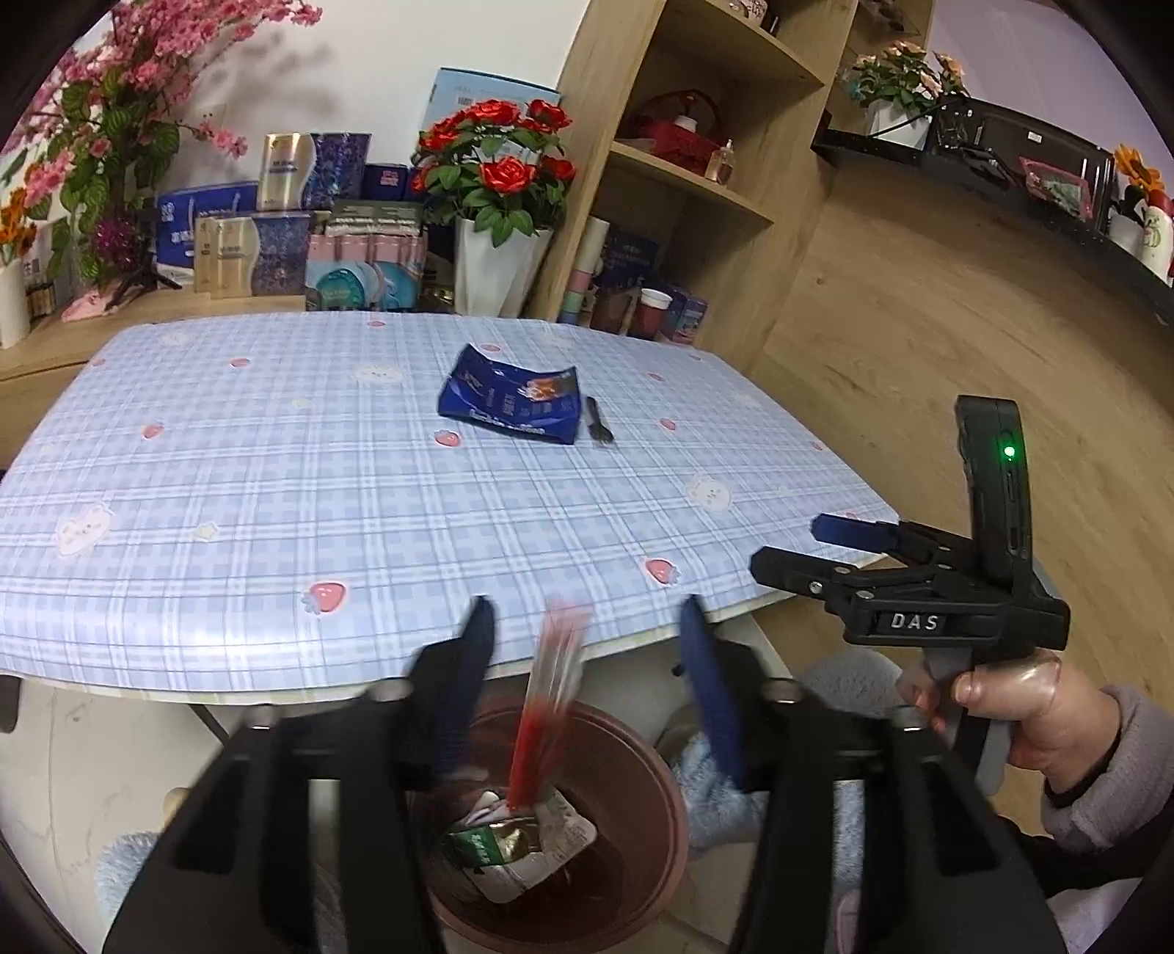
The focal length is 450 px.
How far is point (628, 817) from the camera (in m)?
0.41
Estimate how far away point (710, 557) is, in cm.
39.8
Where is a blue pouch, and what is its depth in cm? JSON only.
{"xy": [486, 392], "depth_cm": 47.4}
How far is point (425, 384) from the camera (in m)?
0.49
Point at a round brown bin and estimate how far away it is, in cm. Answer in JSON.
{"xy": [613, 776], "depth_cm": 42.2}
